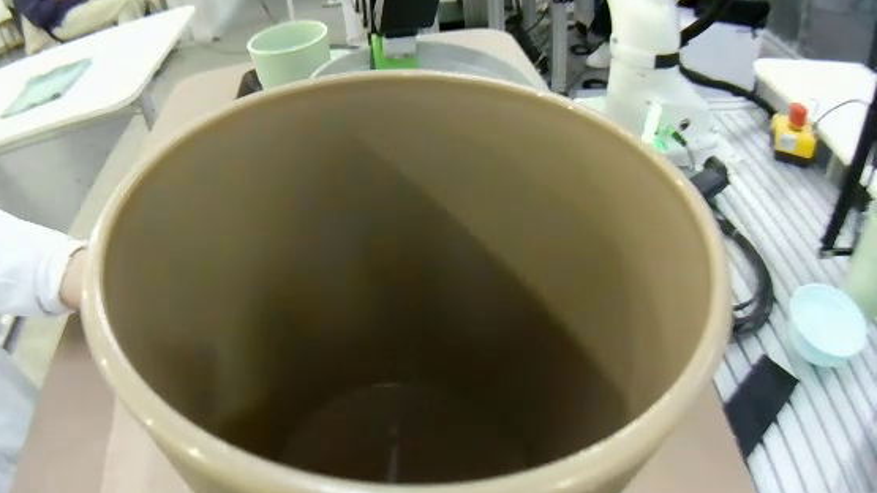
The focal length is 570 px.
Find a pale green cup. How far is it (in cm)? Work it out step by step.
Pixel: (293, 56)
Endpoints: (253, 62), (328, 41)
Size in the image = √((328 - 253)² + (62 - 41)²) = 78 px
True size ≈ 8.1 cm
Depth = focal length · true size / size in the image = 570 · 8.1 / 78 = 59.2 cm
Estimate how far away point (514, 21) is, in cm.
241.1
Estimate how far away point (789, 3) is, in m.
2.687
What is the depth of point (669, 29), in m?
0.727
